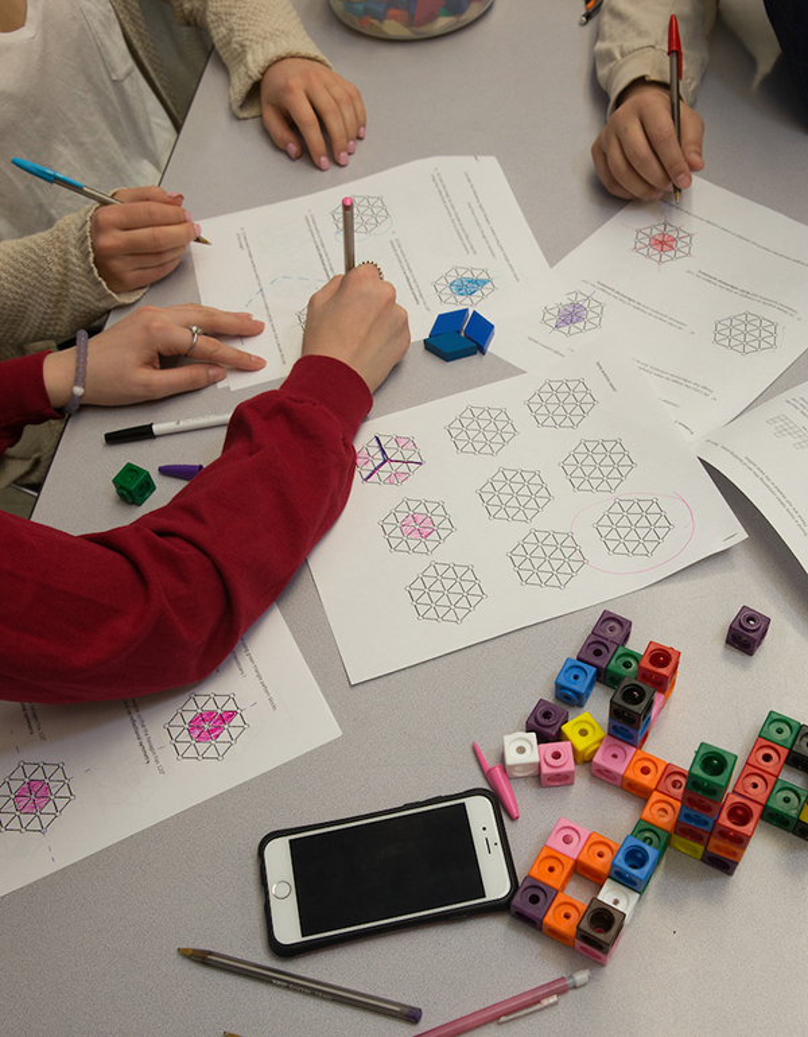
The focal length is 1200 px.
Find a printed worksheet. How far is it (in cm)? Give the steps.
Location: (512, 511)
Opposite edges: (318, 587), (686, 446)
Size in pixels = sqrt((686 - 318)**2 + (587 - 446)**2) = 394 px
Physical size ~ 25.8 cm
Depth = focal length * physical size / size in pixels = 1200 * 25.8 / 394 = 78.6 cm
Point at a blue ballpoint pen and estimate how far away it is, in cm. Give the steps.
Location: (73, 186)
Opposite edges: (12, 159), (209, 244)
Size in pixels = sqrt((209 - 12)**2 + (244 - 159)**2) = 215 px
Physical size ~ 16.0 cm
Depth = focal length * physical size / size in pixels = 1200 * 16.0 / 215 = 89.3 cm
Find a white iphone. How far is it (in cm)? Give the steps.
Location: (385, 870)
Opposite edges: (267, 900), (507, 843)
Size in pixels = sqrt((507 - 267)**2 + (900 - 843)**2) = 247 px
Physical size ~ 13.6 cm
Depth = focal length * physical size / size in pixels = 1200 * 13.6 / 247 = 66.1 cm
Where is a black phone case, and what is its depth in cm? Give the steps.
Location: (385, 925)
Opposite edges: (264, 912), (509, 847)
Size in pixels = sqrt((509 - 264)**2 + (912 - 847)**2) = 253 px
Physical size ~ 13.7 cm
Depth = focal length * physical size / size in pixels = 1200 * 13.7 / 253 = 65.0 cm
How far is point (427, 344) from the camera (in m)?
0.88
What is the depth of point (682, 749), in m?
0.69
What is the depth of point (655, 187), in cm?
93.6
